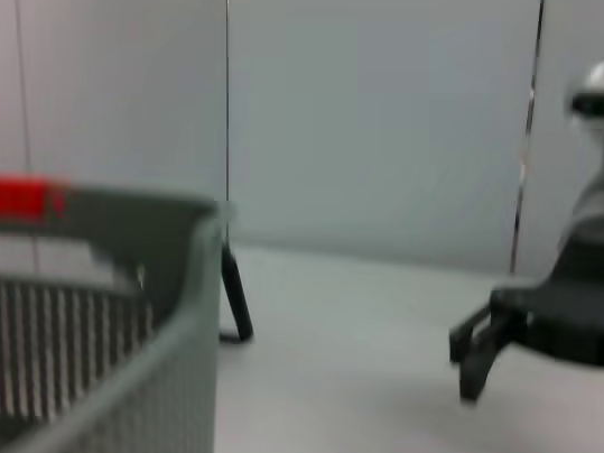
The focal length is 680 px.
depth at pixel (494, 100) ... 86cm.
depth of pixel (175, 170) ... 82cm.
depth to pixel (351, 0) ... 86cm.
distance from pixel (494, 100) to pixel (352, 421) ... 50cm.
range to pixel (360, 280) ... 82cm.
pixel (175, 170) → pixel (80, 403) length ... 62cm.
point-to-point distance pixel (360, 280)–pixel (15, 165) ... 42cm.
